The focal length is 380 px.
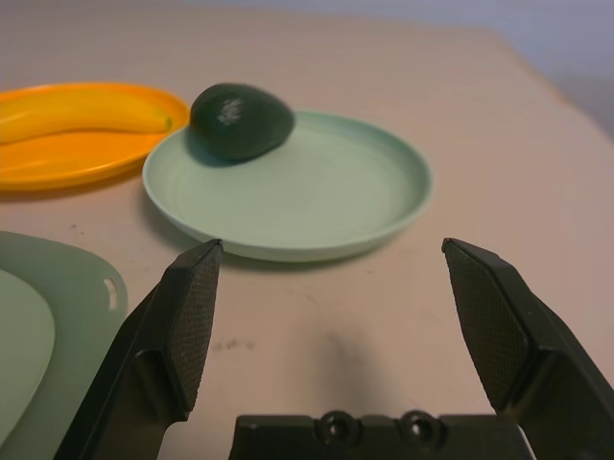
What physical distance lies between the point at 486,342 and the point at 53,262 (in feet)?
0.62

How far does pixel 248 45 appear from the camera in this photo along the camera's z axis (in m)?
0.55

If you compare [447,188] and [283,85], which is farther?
[283,85]

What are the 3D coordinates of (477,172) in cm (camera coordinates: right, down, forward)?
(13.2, -4.3, 28.3)

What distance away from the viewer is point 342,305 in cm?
17.7

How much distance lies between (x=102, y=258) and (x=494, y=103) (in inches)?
16.11

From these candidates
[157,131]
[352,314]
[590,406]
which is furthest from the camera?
[157,131]

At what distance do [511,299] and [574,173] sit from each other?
272 millimetres

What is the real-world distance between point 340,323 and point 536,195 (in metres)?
0.19

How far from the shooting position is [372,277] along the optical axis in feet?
0.63

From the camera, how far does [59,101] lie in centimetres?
28.9

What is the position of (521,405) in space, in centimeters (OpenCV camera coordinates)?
(4.8, 3.9, 8.2)

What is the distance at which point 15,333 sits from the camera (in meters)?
0.15

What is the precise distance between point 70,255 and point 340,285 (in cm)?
13.5

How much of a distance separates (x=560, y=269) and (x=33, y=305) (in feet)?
0.85

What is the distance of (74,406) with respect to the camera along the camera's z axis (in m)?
0.13

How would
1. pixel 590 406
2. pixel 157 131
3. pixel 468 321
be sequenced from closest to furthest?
pixel 590 406
pixel 468 321
pixel 157 131

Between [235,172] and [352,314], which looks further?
[235,172]

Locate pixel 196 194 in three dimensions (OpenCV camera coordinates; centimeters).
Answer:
(-6.6, -2.2, 23.5)

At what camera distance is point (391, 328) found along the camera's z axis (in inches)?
6.61

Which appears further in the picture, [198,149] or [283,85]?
[283,85]

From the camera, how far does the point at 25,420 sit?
0.403ft

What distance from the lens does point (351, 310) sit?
175mm
